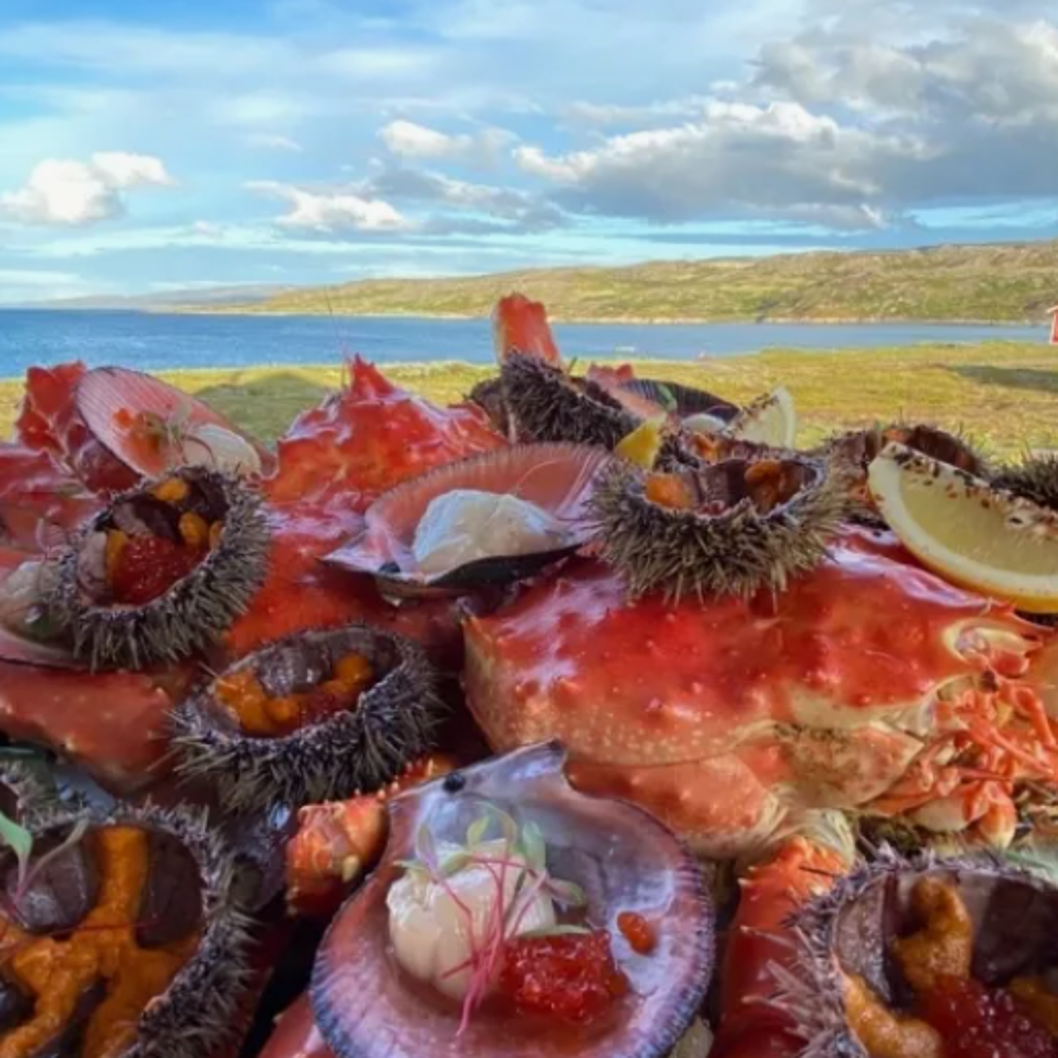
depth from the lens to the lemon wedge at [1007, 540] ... 0.37 m
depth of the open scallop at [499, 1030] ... 0.28 m
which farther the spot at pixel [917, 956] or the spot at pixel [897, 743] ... the spot at pixel [897, 743]
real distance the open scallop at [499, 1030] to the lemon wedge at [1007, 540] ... 0.18 m
